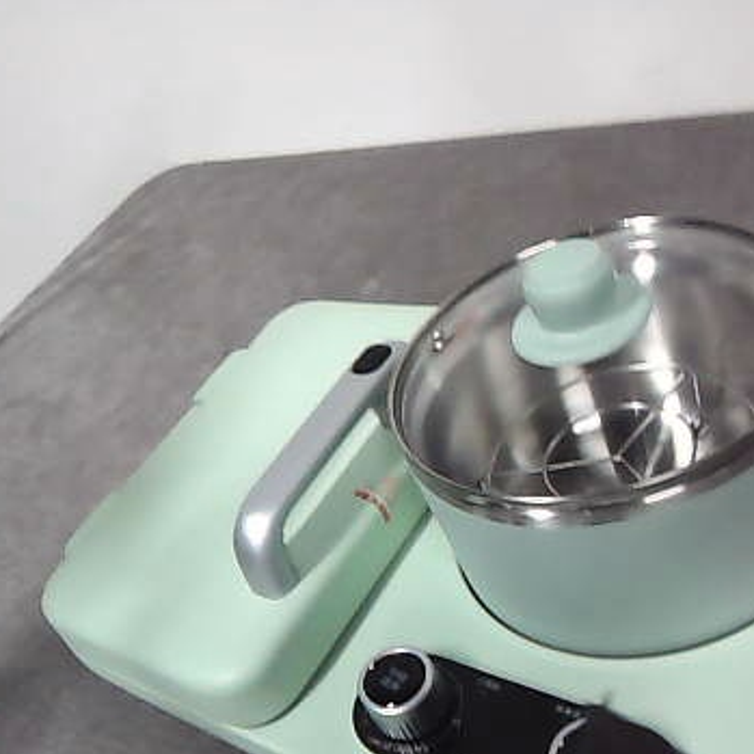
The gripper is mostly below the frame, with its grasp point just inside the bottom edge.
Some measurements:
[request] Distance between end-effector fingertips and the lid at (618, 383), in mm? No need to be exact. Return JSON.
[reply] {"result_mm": 283}
